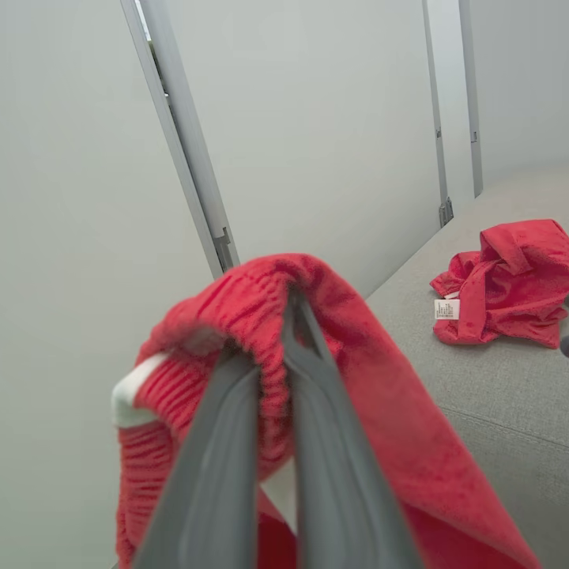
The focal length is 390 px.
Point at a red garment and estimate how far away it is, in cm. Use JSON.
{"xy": [510, 281], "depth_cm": 45.5}
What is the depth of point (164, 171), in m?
0.648
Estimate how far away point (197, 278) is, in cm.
71.5
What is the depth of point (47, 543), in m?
0.546
